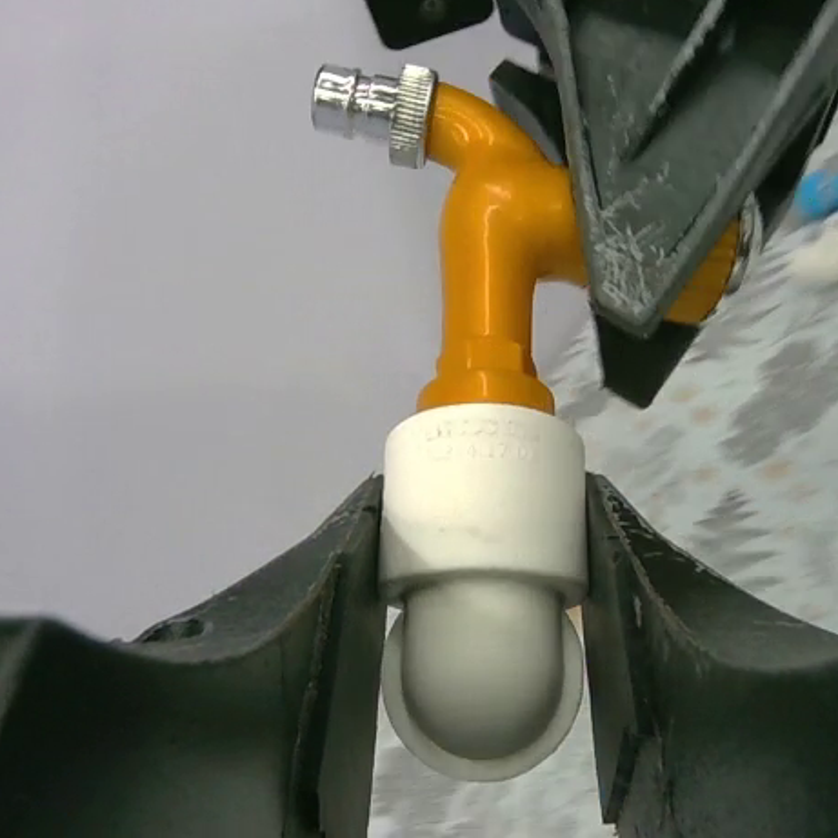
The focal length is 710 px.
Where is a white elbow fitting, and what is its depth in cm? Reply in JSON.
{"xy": [482, 528], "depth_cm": 11.4}
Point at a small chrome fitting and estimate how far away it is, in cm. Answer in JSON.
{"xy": [353, 102], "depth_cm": 16.6}
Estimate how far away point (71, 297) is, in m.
0.57
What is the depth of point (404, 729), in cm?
11.8
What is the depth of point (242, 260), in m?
0.62
